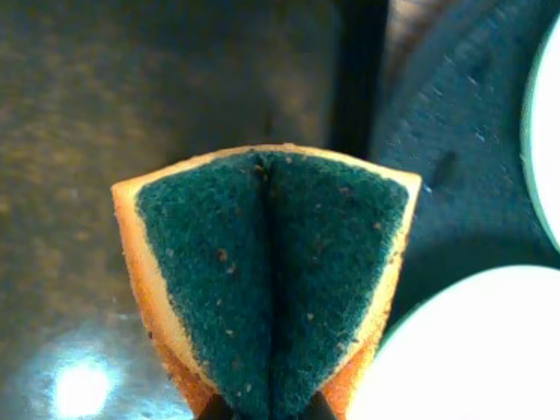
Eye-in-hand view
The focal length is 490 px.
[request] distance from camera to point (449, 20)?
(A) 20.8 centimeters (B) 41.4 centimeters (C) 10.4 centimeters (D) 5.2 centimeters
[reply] (A) 20.8 centimeters
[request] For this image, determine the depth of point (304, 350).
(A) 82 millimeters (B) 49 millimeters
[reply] (A) 82 millimeters
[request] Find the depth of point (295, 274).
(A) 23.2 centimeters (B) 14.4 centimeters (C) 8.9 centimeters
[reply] (C) 8.9 centimeters
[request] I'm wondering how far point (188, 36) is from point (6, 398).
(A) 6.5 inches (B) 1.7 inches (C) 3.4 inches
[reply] (A) 6.5 inches
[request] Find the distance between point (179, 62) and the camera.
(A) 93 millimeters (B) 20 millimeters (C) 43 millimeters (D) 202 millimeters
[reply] (D) 202 millimeters
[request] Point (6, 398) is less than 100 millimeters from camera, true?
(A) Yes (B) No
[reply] (B) No
